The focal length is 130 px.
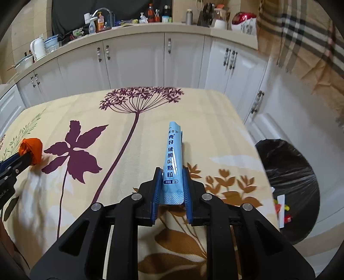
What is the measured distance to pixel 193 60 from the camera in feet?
2.870

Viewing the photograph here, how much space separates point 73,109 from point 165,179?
0.262 m

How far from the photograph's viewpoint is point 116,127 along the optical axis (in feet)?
0.623

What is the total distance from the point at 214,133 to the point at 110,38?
951mm

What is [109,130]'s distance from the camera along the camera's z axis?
18.5cm

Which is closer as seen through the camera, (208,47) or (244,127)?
(244,127)

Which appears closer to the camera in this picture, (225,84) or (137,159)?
(137,159)

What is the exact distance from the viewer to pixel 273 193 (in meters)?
0.272

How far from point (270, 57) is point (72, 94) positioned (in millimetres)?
1352

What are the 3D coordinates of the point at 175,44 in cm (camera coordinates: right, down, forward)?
(2.1, -66.8, 76.4)

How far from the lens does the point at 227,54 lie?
1.985ft

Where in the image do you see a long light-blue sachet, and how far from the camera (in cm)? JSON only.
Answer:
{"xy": [173, 159], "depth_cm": 12.0}

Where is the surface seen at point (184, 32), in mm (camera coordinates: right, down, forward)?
(80, -733, 700)

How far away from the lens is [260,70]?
42.3 cm

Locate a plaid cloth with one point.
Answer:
(301, 43)

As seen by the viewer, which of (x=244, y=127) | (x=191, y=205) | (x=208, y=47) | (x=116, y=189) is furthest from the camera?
(x=208, y=47)

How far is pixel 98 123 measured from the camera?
0.195 m

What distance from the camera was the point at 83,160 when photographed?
0.481ft

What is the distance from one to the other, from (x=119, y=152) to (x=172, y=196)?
0.093m

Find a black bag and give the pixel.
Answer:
(288, 183)
